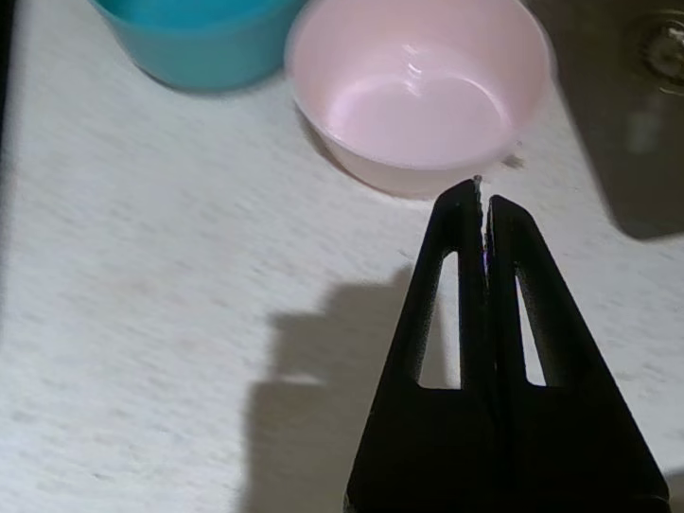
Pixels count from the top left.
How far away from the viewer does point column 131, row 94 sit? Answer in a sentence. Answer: Point column 131, row 94 has a depth from the camera of 33 cm.
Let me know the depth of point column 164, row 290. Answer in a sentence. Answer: Measured from the camera, point column 164, row 290 is 29 cm away.
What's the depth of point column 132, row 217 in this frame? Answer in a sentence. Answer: Point column 132, row 217 is at a depth of 30 cm.
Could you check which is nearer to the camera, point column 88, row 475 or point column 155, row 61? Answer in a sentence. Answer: Of point column 88, row 475 and point column 155, row 61, the shallower in depth is point column 88, row 475.
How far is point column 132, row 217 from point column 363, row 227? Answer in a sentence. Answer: Measured point to point, point column 132, row 217 and point column 363, row 227 are 11 cm apart.
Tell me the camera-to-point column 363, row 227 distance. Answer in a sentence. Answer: The z-distance from the camera to point column 363, row 227 is 29 cm.
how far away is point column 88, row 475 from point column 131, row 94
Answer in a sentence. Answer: Measured in 3D, the distance from point column 131, row 94 to point column 88, row 475 is 18 cm.
